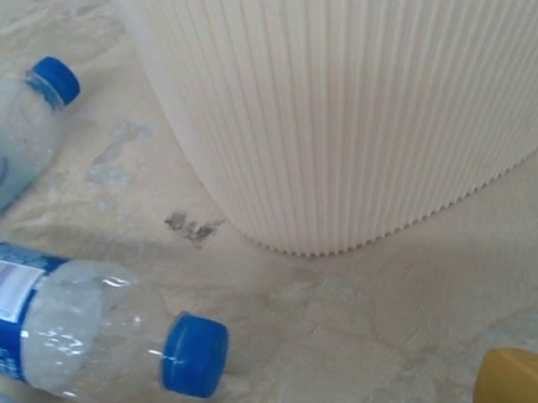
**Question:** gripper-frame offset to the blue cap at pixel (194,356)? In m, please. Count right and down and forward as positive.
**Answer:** (-0.013, 0.065, 0.068)

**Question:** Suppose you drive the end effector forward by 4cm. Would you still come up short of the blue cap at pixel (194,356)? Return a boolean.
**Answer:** True

